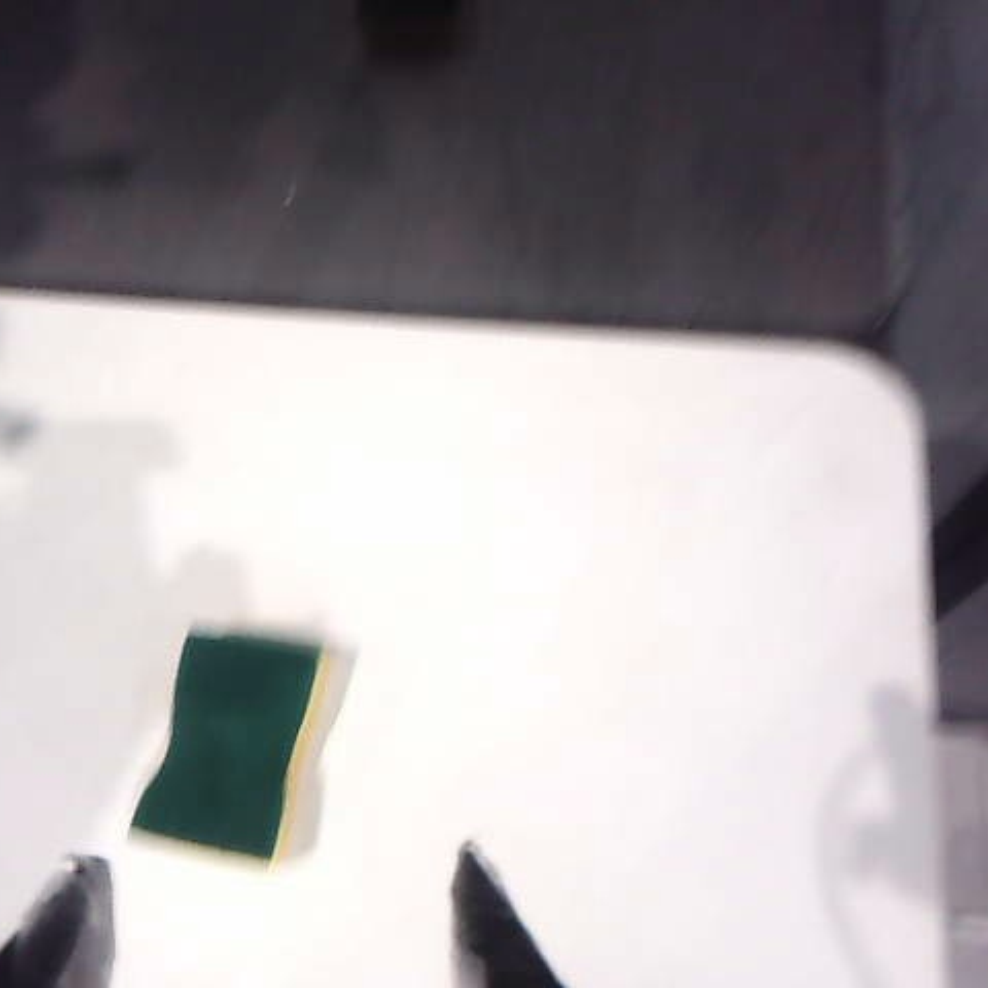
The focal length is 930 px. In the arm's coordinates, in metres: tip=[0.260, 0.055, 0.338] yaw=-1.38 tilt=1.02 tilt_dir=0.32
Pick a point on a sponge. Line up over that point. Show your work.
Sponge: pixel (235, 746)
Spot straight below the gripper: (514, 934)
Error right in the picture ≈ -0.126 m
Error up in the picture ≈ 0.076 m
Picture right, in the arm's axes = (cos(yaw), sin(yaw)) = (cos(-1.38), sin(-1.38)) = (0.190, -0.982)
Picture up, in the arm's axes = (-sin(yaw), cos(yaw)) = (0.982, 0.190)
Move = error right × picture right + error up × picture up = -0.126 × (0.190, -0.982) + 0.076 × (0.982, 0.190) = (0.051, 0.138) m
Goal = tip + move = (0.260, 0.055) + (0.051, 0.138) = (0.311, 0.193) m
Distance to move = √(0.051² + 0.138²) = 0.147 m
Lined up already (within 0.02 m)? 0.147 ≥ 0.02, so no
